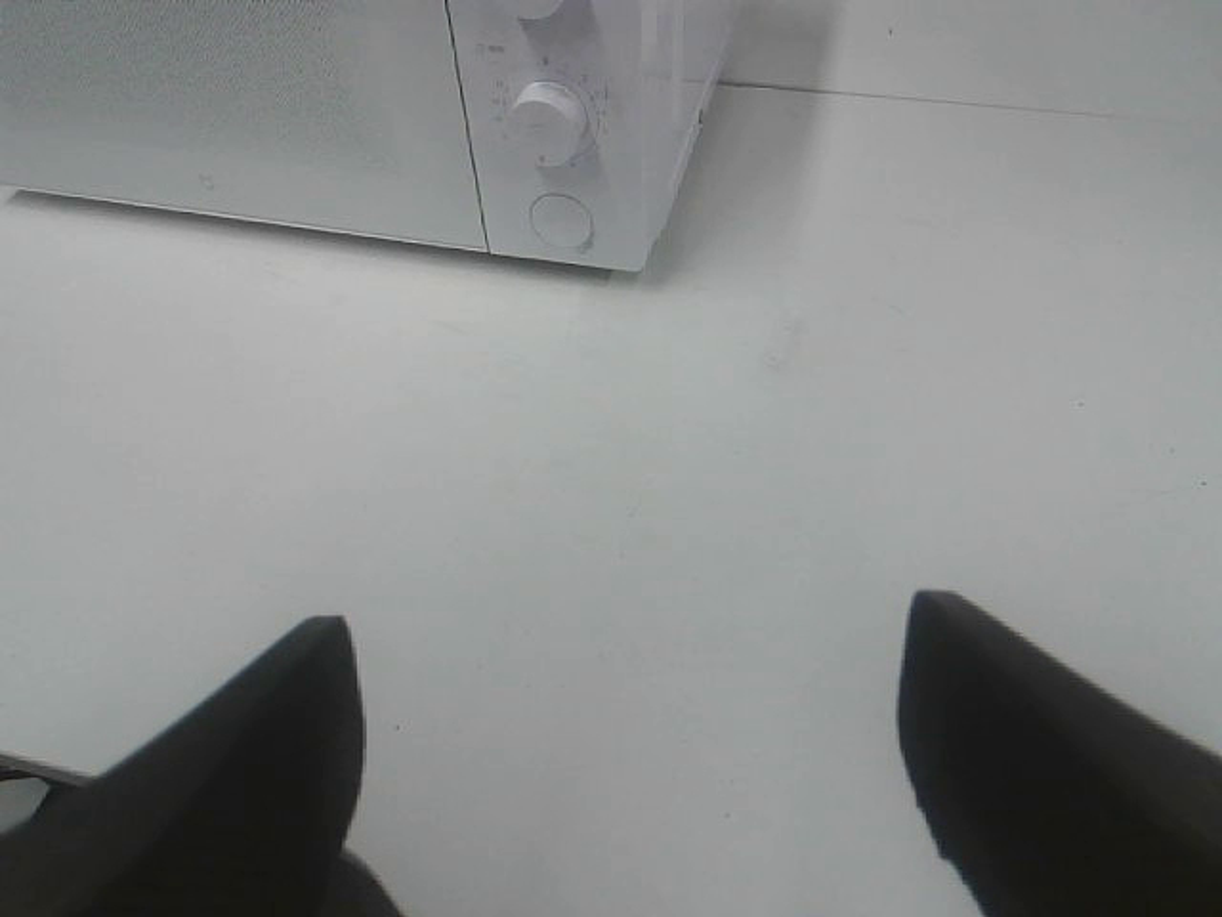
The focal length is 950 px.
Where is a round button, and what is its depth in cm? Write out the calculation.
Pixel: (562, 224)
Edges: (531, 224), (590, 224)
Size in pixels = 590 - 531 = 59 px
Physical size ≈ 3.4 cm
Depth = focal length * physical size / size in pixels = 950 * 3.4 / 59 = 54.7 cm
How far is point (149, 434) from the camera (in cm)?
47.3
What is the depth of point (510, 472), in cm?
45.4
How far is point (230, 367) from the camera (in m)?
0.50
